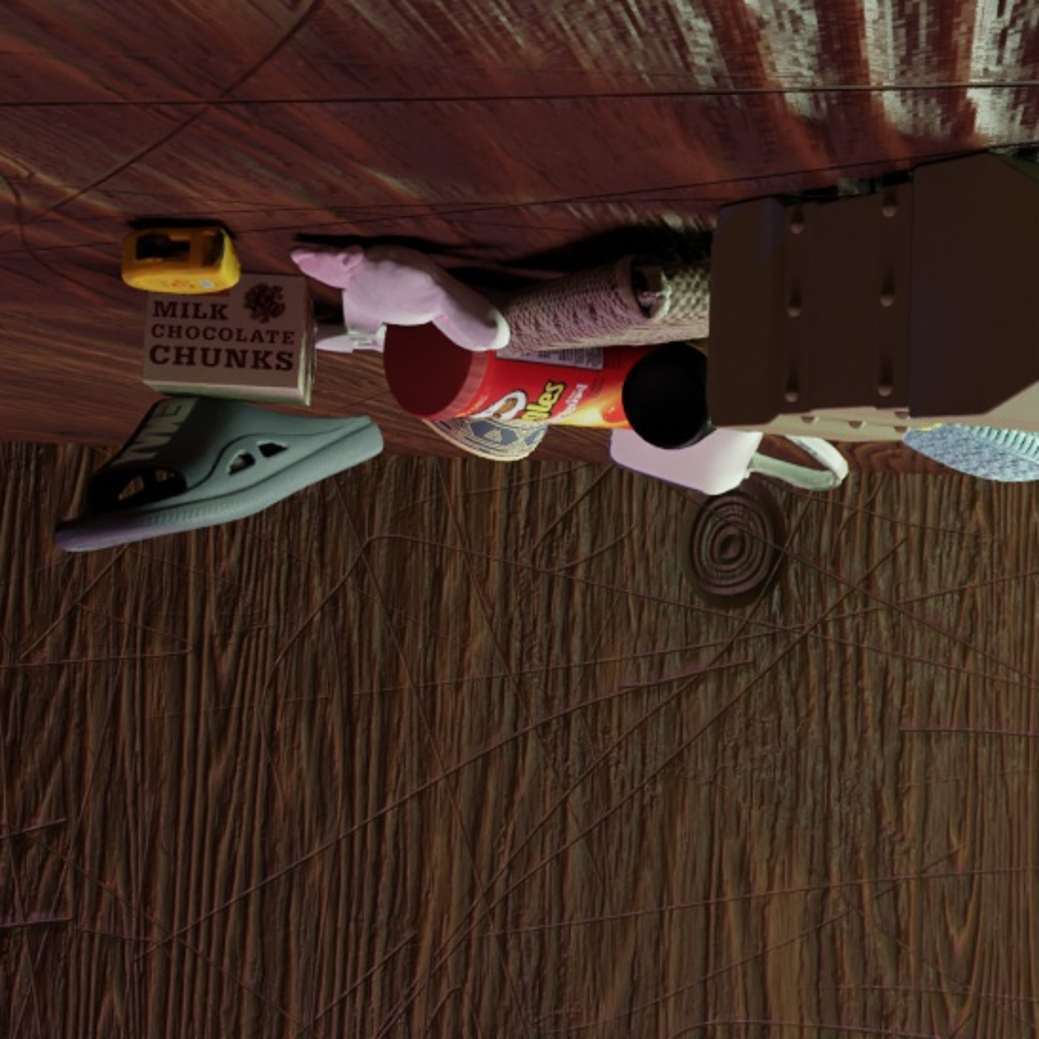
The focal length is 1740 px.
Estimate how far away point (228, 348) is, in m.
1.12
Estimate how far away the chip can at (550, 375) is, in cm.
108.4
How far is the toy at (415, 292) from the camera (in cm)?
93.9
